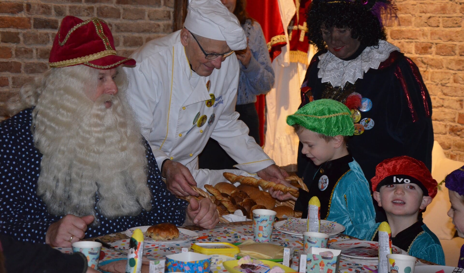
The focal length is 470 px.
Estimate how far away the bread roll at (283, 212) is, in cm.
256.1
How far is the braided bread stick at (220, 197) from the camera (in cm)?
258.6
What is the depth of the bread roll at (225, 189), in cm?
283.0
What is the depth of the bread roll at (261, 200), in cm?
270.5
